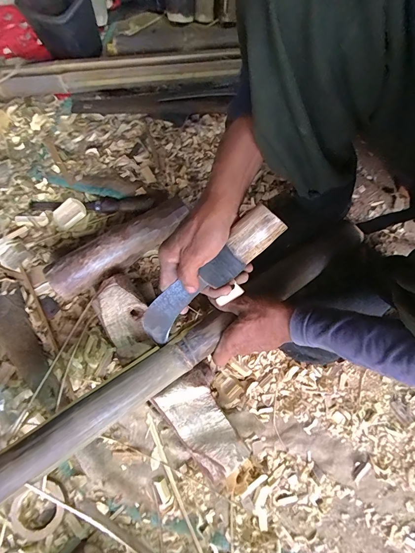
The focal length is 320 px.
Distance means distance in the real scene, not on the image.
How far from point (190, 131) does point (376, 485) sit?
2.224 ft

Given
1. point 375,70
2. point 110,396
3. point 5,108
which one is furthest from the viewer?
point 5,108

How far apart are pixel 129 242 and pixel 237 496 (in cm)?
41.2

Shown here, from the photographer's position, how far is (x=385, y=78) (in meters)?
0.236

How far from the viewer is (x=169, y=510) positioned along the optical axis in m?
0.454

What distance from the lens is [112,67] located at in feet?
1.999

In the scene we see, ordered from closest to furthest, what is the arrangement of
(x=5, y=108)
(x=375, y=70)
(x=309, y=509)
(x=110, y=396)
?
(x=375, y=70), (x=110, y=396), (x=309, y=509), (x=5, y=108)

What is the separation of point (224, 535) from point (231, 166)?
0.489 metres

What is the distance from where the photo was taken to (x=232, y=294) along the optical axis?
1.329 ft

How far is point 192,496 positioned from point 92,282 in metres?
0.356

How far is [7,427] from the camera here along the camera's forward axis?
48.2cm

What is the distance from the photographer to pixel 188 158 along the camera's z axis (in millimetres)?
617

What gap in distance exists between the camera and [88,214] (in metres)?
0.576

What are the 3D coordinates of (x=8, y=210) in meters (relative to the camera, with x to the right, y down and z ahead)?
(-0.368, -0.121, 0.585)

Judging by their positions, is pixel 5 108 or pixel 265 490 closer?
pixel 265 490

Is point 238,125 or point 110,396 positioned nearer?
point 238,125

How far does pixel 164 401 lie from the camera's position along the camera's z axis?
0.455 meters

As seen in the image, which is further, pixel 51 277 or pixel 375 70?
pixel 51 277

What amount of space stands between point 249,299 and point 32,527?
1.446ft

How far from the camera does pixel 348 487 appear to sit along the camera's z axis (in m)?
0.462

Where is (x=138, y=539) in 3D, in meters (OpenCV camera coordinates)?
(-0.097, 0.372, 0.448)

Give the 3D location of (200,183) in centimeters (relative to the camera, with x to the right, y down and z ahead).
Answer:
(-1.3, -17.6, 59.8)

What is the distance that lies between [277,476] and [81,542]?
28.9cm
